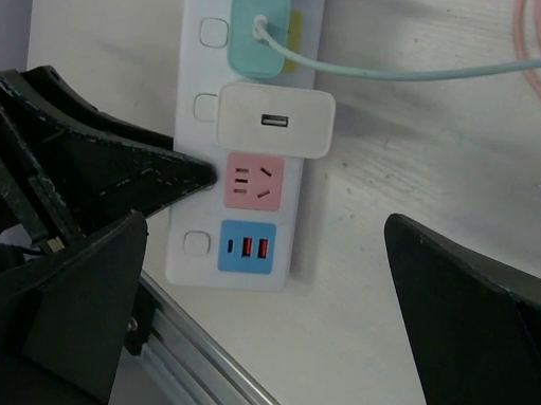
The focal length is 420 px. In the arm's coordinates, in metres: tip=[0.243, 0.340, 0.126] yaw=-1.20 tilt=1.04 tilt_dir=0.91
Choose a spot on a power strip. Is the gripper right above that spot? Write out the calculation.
Power strip: pixel (231, 234)
Where the gripper would land: (399, 200)
Error right in the image ≈ -0.082 m
Error up in the image ≈ -0.022 m
Image right, in the arm's axes = (cos(yaw), sin(yaw)) = (cos(-1.20), sin(-1.20)) = (0.362, -0.932)
Image up, in the arm's axes = (-sin(yaw), cos(yaw)) = (0.932, 0.362)
Move = error right × image right + error up × image up = -0.082 × (0.362, -0.932) + (-0.022) × (0.932, 0.362) = (-0.050, 0.068) m
New position = tip + move = (0.243, 0.340) + (-0.050, 0.068) = (0.193, 0.408) m
Distance to move = √((-0.050)² + 0.068²) = 0.084 m
Lined up (within 0.02 m)? 0.084 ≥ 0.02, so no
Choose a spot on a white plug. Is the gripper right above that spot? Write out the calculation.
White plug: pixel (264, 120)
Where the gripper would land: (399, 200)
Error right in the image ≈ -0.025 m
Error up in the image ≈ 0.041 m
Image right, in the arm's axes = (cos(yaw), sin(yaw)) = (cos(-1.20), sin(-1.20)) = (0.362, -0.932)
Image up, in the arm's axes = (-sin(yaw), cos(yaw)) = (0.932, 0.362)
Move = error right × image right + error up × image up = -0.025 × (0.362, -0.932) + 0.041 × (0.932, 0.362) = (0.029, 0.038) m
New position = tip + move = (0.243, 0.340) + (0.029, 0.038) = (0.272, 0.378) m
Distance to move = √(0.029² + 0.038²) = 0.048 m
Lined up (within 0.02 m)? 0.048 ≥ 0.02, so no
